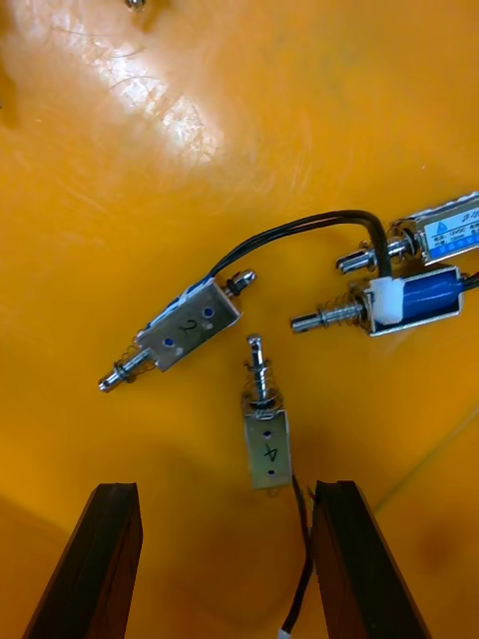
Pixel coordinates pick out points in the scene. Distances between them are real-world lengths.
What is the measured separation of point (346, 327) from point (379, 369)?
21 mm

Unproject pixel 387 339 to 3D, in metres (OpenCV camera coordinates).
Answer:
(0.055, 0.011, 0.137)

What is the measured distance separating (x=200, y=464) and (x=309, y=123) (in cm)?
12.1

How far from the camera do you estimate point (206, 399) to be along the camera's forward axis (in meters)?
0.138

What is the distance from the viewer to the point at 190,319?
11.4 cm

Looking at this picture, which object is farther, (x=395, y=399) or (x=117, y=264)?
(x=395, y=399)

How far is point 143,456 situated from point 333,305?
0.284ft

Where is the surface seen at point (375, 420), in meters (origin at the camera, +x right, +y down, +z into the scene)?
(0.054, 0.041, 0.145)

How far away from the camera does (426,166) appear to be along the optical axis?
12.2cm

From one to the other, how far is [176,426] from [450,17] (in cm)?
15.3

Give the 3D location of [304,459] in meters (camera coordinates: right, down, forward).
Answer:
(0.028, 0.056, 0.147)

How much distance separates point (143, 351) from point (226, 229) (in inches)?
1.81

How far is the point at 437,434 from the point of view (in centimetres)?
14.9

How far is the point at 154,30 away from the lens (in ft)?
0.351

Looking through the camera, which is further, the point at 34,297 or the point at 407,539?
the point at 407,539

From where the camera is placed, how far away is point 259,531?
0.507ft

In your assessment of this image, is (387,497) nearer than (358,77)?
No

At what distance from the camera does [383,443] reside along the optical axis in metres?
0.148

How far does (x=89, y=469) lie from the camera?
14.2 centimetres

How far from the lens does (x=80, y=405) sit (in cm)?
13.5

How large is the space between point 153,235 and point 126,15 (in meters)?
0.059
